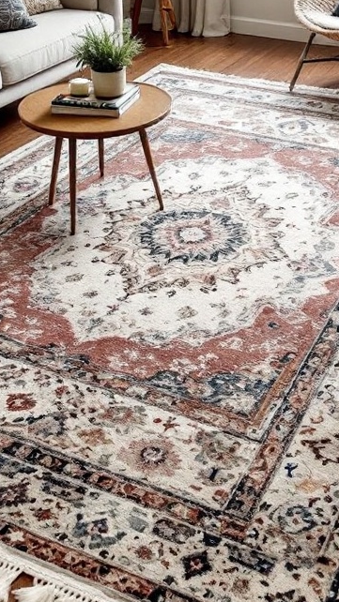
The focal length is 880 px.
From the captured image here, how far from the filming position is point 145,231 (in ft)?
10.8

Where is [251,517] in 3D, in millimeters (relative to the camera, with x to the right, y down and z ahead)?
(186, 491, 2027)

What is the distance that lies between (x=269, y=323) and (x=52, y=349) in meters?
0.67

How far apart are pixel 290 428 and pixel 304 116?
2.45 m

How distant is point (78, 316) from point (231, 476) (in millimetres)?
860

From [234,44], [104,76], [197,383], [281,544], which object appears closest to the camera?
[281,544]

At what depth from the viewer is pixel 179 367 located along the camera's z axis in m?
2.55

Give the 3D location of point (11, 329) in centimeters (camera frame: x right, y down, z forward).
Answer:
(-48, 9, 272)

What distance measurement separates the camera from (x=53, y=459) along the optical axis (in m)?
2.20

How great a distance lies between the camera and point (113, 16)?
4.72 metres

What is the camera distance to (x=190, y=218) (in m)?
3.39

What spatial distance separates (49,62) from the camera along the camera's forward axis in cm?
421

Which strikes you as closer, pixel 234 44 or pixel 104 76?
pixel 104 76

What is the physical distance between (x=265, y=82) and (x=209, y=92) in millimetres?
369

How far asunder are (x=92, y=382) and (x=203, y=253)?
0.84m

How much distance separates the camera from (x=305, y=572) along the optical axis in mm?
1888

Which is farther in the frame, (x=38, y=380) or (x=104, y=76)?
(x=104, y=76)

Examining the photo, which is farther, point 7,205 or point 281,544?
point 7,205

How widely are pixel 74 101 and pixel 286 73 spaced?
219cm

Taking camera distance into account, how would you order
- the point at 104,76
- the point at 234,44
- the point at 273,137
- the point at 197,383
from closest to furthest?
the point at 197,383 → the point at 104,76 → the point at 273,137 → the point at 234,44

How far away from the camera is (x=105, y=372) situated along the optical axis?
252 centimetres

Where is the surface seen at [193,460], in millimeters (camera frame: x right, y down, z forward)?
(61, 394, 2197)

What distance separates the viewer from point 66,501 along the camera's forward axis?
2.07m
